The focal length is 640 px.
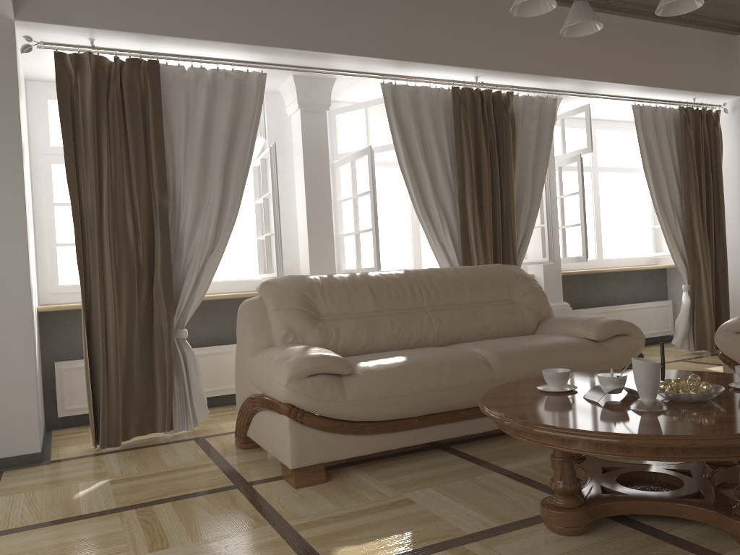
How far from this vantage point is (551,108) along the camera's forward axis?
16.6 feet

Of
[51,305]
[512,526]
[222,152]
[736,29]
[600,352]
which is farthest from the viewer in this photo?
[736,29]

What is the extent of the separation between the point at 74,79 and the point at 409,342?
7.73 ft

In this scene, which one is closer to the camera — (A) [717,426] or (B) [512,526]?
(A) [717,426]

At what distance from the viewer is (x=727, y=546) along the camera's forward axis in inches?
75.4

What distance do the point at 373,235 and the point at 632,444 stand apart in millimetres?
3005

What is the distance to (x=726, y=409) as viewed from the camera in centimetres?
199

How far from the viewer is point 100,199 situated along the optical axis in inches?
142

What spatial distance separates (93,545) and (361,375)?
1.21m

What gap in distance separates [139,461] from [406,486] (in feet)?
4.81

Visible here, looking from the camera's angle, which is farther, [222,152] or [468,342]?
[222,152]

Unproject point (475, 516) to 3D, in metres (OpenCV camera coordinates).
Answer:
(0.37, 0.84, 2.27)

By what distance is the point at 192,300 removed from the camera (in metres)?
3.89

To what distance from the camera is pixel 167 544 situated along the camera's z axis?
2.18 m

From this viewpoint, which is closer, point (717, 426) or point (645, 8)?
point (717, 426)

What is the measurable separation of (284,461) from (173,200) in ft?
6.09

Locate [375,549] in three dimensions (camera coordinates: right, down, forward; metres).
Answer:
(0.02, 0.87, 2.04)

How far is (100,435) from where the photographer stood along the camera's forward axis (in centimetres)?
351

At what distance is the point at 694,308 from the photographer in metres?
5.68

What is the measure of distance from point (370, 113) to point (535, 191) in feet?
4.90

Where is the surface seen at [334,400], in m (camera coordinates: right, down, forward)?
(-0.15, 0.52, 2.72)

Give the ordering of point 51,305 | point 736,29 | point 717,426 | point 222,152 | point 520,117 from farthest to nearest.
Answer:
point 736,29, point 520,117, point 51,305, point 222,152, point 717,426

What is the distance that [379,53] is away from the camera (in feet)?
13.9
